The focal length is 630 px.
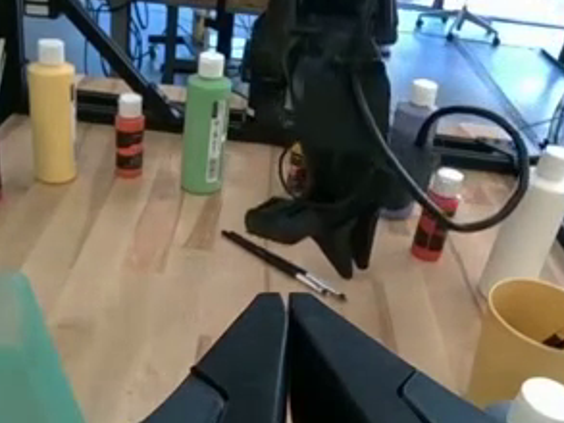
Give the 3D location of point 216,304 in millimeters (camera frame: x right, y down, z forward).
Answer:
(-61, 86, 575)

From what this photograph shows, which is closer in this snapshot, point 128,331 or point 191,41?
point 128,331

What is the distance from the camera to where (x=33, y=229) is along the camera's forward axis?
2.080 ft

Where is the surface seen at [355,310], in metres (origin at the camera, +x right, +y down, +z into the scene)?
(0.068, 0.094, 0.597)

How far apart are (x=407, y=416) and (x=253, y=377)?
1.8 cm

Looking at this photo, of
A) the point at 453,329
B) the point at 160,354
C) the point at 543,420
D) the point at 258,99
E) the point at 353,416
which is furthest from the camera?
the point at 258,99

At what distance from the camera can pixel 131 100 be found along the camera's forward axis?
72.0 cm

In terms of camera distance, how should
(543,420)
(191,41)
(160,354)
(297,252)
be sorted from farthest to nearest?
(191,41), (297,252), (160,354), (543,420)

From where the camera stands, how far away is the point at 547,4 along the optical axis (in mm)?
4564

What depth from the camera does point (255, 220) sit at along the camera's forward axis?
491 millimetres

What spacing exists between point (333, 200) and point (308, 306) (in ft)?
1.33

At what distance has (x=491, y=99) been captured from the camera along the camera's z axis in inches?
142.84

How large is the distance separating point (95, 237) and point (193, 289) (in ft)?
0.42

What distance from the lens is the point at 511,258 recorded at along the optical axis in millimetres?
614

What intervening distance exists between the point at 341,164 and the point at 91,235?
29.2 centimetres

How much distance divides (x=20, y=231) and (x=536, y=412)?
0.50m

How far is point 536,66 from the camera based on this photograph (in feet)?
14.19

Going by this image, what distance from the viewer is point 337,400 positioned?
0.240 ft

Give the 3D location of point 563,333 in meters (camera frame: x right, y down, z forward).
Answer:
(0.209, 0.091, 0.480)

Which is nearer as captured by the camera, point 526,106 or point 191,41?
point 191,41

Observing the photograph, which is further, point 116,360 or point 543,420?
point 116,360

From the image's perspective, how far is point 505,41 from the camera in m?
4.80

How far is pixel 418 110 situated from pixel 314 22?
270 millimetres
